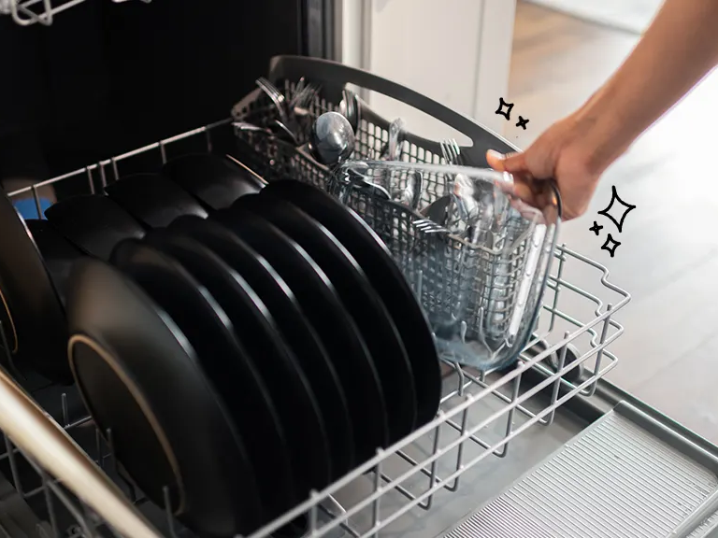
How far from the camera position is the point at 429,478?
821mm

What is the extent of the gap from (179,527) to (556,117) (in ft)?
4.96

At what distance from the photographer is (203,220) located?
27.8 inches

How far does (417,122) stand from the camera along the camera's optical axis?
1.15 m

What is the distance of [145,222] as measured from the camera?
86 centimetres

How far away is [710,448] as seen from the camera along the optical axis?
0.84 m

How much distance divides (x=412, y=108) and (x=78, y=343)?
610 millimetres

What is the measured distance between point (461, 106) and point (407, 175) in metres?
0.35

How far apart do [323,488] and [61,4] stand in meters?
0.75

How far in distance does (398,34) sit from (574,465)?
0.53m

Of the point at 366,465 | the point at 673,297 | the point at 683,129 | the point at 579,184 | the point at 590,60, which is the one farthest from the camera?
the point at 590,60

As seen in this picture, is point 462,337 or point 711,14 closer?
point 711,14

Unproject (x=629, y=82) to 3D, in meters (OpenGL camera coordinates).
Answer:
(0.21, 0.14, -0.68)

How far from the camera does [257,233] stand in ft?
2.24

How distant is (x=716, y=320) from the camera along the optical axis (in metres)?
1.34

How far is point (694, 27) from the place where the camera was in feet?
2.06

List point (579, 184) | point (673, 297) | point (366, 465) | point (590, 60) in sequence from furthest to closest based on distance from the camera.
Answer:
point (590, 60) > point (673, 297) > point (579, 184) > point (366, 465)

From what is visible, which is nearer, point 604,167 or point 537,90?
point 604,167

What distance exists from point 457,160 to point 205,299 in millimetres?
368

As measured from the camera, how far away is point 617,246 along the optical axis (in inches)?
59.6

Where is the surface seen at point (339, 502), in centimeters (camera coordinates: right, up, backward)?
(-2, -21, -81)

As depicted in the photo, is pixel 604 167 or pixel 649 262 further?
pixel 649 262

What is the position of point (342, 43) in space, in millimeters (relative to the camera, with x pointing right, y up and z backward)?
(-18, 249, -991)
